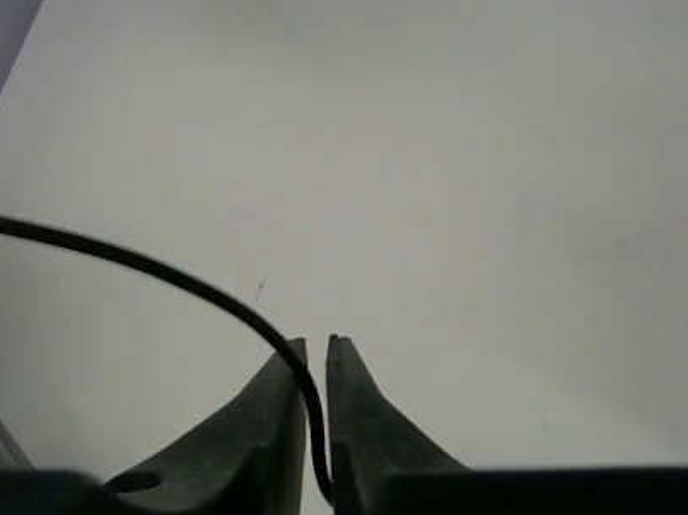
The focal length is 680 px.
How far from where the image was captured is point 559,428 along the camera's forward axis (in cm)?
24.8

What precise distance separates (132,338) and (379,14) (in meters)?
0.24

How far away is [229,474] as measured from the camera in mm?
74

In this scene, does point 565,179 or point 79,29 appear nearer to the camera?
point 565,179

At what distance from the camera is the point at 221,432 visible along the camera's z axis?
0.300ft

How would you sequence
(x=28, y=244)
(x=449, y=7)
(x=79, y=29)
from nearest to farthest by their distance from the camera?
(x=449, y=7) < (x=28, y=244) < (x=79, y=29)

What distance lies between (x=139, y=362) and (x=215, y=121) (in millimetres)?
155

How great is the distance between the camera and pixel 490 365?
0.27m

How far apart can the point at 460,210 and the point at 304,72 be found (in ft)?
0.46

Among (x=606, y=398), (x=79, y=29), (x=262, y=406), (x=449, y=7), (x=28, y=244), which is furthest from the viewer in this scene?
(x=79, y=29)

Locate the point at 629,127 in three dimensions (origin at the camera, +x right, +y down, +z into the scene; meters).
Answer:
(0.111, -0.051, 0.262)

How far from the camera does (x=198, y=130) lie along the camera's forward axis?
0.43 metres

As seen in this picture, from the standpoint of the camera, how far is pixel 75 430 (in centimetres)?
42.7

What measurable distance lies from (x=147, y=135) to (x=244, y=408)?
394 mm

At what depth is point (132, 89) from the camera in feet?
1.60

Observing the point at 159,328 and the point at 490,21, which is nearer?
the point at 490,21

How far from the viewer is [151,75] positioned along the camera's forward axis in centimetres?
47.9

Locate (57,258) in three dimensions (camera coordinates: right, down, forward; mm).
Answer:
(-210, 1, 492)

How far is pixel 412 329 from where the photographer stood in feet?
0.97

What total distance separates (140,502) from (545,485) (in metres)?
0.04

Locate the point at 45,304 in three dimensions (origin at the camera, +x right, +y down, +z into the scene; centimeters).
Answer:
(-21.7, 3.4, 48.7)

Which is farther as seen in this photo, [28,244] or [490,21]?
[28,244]

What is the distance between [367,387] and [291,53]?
317 mm
